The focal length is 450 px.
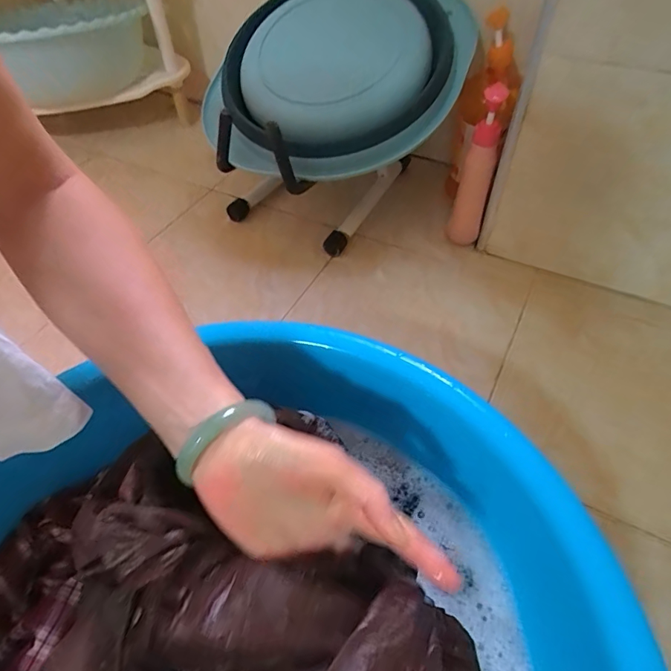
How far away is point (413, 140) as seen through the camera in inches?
23.48

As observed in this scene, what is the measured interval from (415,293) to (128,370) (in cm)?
46.9

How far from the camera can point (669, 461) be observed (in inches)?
19.46

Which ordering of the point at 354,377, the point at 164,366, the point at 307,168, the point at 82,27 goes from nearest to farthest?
the point at 164,366 → the point at 354,377 → the point at 307,168 → the point at 82,27

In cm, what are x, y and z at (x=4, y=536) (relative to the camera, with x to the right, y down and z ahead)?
(-26.6, 16.1, 36.2)

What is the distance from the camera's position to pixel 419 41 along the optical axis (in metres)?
0.619

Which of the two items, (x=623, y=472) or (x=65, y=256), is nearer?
(x=65, y=256)

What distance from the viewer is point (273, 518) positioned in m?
0.265

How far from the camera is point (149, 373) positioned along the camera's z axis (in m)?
0.274

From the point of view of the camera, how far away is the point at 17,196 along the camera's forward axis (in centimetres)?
27.2

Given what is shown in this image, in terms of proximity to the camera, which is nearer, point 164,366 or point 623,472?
point 164,366

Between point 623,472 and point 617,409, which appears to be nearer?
point 623,472

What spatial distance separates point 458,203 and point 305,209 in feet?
0.872

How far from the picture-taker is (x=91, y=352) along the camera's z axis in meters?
0.287

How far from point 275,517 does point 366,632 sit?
78 millimetres

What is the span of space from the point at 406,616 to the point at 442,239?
59.7 cm

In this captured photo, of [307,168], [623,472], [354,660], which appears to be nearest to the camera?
[354,660]

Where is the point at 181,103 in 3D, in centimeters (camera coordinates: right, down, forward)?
(-33.1, -49.9, 97.2)

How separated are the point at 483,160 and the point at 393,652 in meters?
0.615

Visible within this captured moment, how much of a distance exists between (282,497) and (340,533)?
0.055m

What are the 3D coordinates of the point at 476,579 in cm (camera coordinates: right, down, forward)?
(11.0, 18.9, 35.1)

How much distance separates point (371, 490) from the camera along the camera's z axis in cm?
25.5

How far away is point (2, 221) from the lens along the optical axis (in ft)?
0.898
